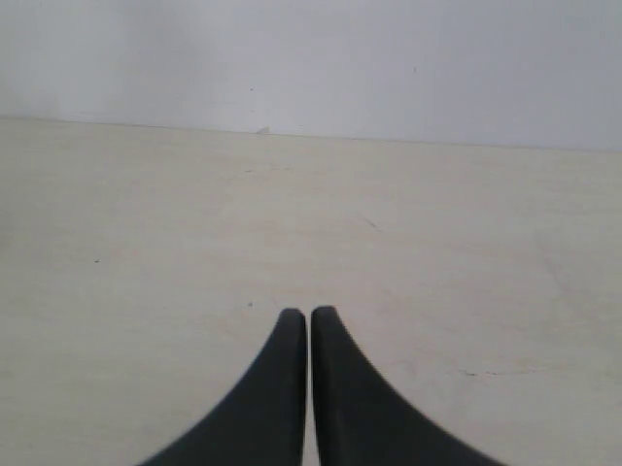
**What's the distance to the point at (197, 103) from the camera position?**
69.7 cm

**What's the distance to the point at (27, 350) from the camera position?**
35.8 cm

**What's the distance to the point at (423, 187) from the camera position?**
56.0 cm

**What's the distance to the point at (203, 300) from the camera position?**
40.1 cm

**What's the distance to the point at (70, 56) from the camera position?**
69.1 cm

